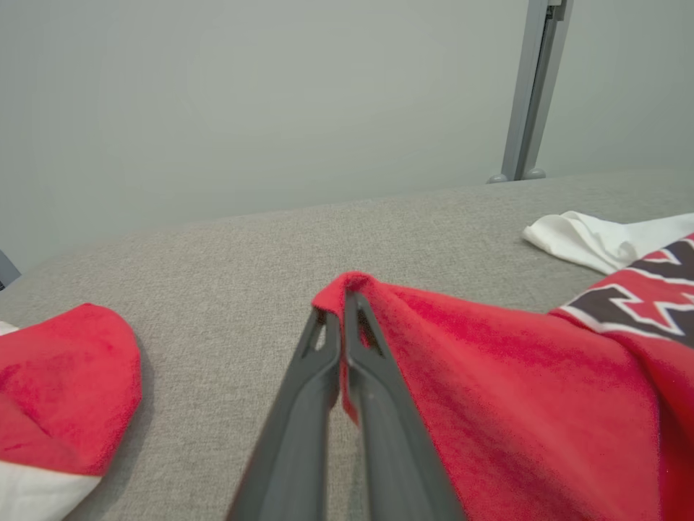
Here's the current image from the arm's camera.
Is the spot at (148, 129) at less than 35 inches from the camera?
yes
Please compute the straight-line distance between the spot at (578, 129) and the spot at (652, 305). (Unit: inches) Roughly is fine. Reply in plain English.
distance from the spot at (578, 129) to the spot at (652, 305) is roughly 24 inches
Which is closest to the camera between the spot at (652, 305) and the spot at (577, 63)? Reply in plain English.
Between the spot at (652, 305) and the spot at (577, 63), the one closer to the camera is the spot at (652, 305).
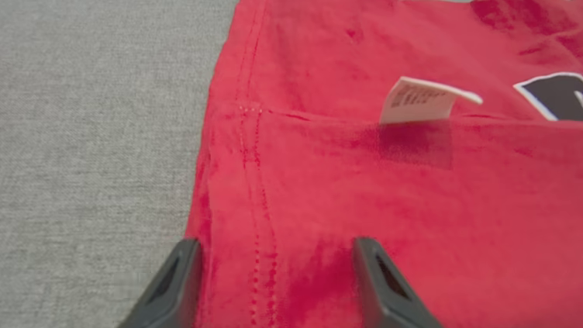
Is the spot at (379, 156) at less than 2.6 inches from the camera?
no
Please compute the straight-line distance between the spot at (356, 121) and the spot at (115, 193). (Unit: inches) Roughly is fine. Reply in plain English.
distance from the spot at (356, 121) to the spot at (115, 193) is roughly 3 inches
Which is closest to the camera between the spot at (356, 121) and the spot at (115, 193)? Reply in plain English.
Between the spot at (356, 121) and the spot at (115, 193), the one closer to the camera is the spot at (115, 193).
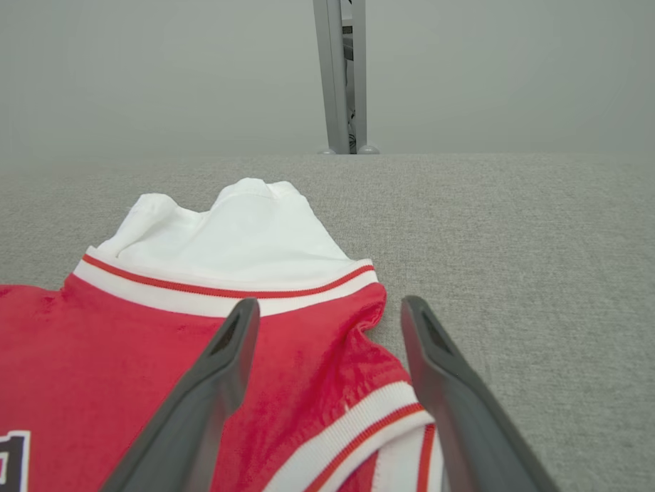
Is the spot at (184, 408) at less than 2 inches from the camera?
no
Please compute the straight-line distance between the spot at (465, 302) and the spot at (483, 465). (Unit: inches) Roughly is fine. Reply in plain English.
distance from the spot at (465, 302) to the spot at (483, 465) is roughly 5 inches
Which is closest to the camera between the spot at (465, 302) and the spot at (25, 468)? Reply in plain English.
Between the spot at (465, 302) and the spot at (25, 468), the one closer to the camera is the spot at (25, 468).
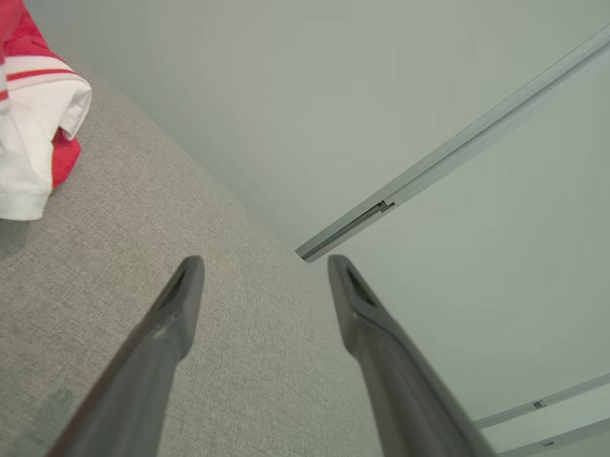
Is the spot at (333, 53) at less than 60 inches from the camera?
yes
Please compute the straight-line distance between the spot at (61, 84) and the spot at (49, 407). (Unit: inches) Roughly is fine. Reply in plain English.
distance from the spot at (61, 84) to the spot at (49, 407) is roughly 7 inches
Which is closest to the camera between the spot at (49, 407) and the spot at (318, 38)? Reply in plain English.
Between the spot at (49, 407) and the spot at (318, 38), the one closer to the camera is the spot at (49, 407).
